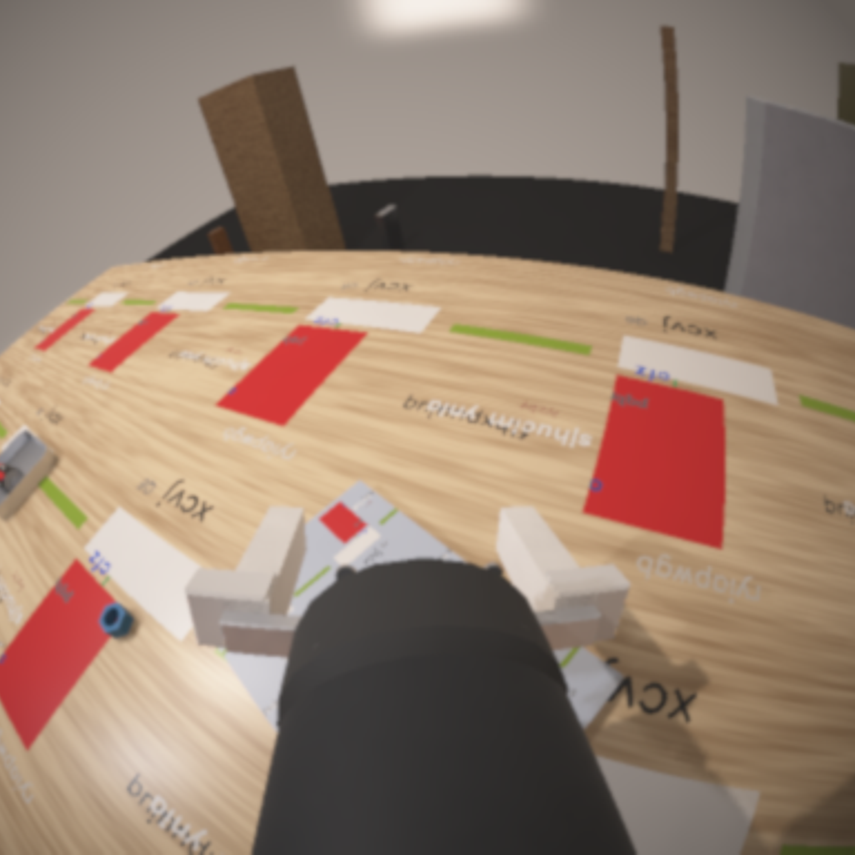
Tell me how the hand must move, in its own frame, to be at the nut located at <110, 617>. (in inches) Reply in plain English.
In gripper coordinates, the offset from the fingertips to the nut located at <110, 617> is 7.0 in to the left, 3.6 in down and 1.6 in forward.
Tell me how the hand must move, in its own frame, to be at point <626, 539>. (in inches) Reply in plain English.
In gripper coordinates, the offset from the fingertips to point <626, 539> is 4.8 in to the right, 1.1 in down and 1.3 in forward.
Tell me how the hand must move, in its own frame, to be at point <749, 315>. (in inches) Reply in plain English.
In gripper coordinates, the offset from the fingertips to point <749, 315> is 13.2 in to the right, 4.2 in up and 6.7 in forward.
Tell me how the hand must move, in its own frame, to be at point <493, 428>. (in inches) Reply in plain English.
In gripper coordinates, the offset from the fingertips to point <493, 428> is 2.6 in to the right, 0.4 in up and 4.8 in forward.
